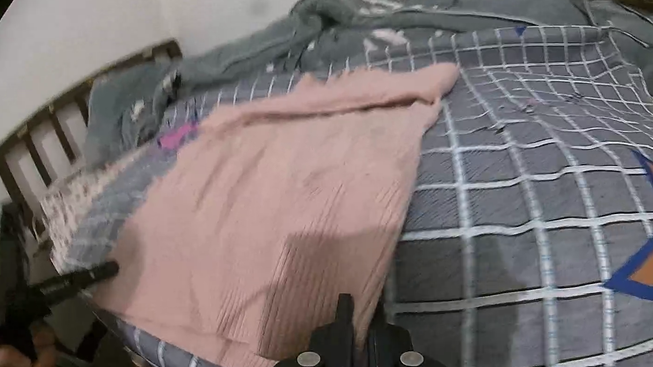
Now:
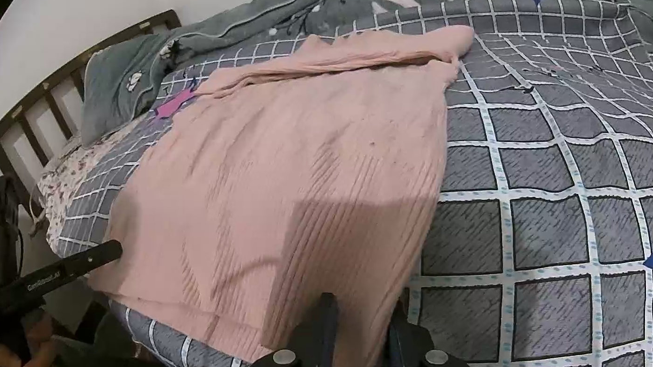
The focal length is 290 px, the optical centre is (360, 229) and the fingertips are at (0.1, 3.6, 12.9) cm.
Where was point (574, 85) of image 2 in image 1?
[547, 119]
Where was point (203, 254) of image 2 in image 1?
[207, 282]
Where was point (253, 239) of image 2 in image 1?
[252, 268]
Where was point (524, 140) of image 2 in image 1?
[490, 180]
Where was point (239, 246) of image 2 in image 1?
[239, 275]
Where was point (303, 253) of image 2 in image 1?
[295, 279]
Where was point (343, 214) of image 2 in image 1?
[328, 247]
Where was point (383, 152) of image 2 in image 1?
[365, 194]
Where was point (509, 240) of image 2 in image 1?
[471, 271]
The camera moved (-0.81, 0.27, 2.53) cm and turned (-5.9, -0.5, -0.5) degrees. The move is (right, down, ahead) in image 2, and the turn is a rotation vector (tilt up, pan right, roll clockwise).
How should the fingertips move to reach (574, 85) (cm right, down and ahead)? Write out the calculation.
Match in image 1: (547, 119)
Lens distortion: too large to triangulate
Depth: about 17.7 cm
Right of the camera: about 18.7 cm
Down from the camera: about -12.7 cm
From the fingertips = (right, down, depth) - fingertips = (18.7, -12.7, 17.7) - (0.1, 3.6, 12.9) = (18.6, -16.3, 4.8) cm
Is that point where the fingertips would close? no
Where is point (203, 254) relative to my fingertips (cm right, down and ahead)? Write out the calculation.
Match in image 1: (207, 282)
Lens distortion: too large to triangulate
Depth: about 15.6 cm
Right of the camera: about -9.5 cm
Down from the camera: about 1.5 cm
From the fingertips = (right, down, depth) - fingertips = (-9.5, 1.5, 15.6) - (0.1, 3.6, 12.9) = (-9.6, -2.1, 2.7) cm
Is that point where the fingertips would close? no
